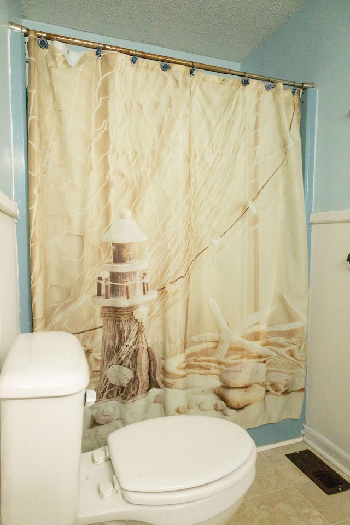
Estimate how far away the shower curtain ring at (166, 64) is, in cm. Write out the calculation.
Edge pixels: (165, 56), (165, 71)
Actual size ≈ 6.4 cm
Size in the image = 71 − 56 = 15 px
Focal length ≈ 320 px
Distance = focal length × actual size / size in the image = 320 × 6.4 / 15 = 136.5 cm
